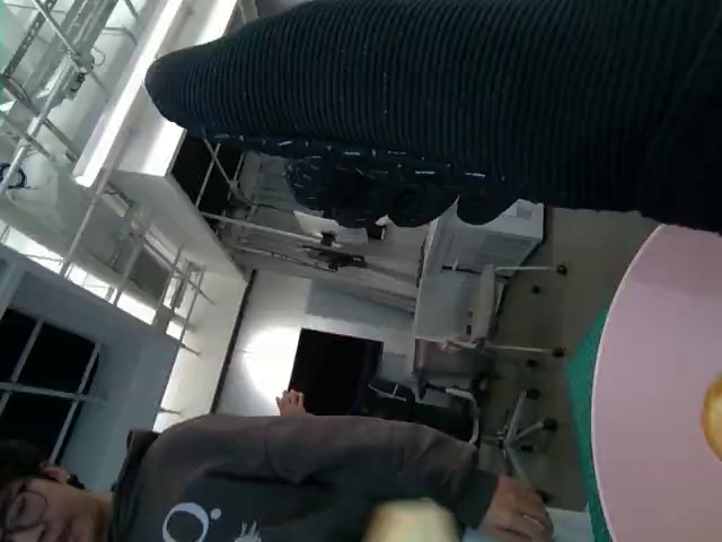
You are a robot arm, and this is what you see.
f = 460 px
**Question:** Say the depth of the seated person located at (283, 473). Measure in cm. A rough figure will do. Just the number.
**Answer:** 64

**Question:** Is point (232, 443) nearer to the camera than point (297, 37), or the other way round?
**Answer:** point (297, 37)

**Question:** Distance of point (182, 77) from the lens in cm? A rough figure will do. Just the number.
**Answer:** 9

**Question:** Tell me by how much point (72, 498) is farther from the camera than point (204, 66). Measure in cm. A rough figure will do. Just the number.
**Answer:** 53

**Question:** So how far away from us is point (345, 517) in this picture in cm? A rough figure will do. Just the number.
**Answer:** 62

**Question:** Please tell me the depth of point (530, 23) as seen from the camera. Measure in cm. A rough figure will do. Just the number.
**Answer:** 7

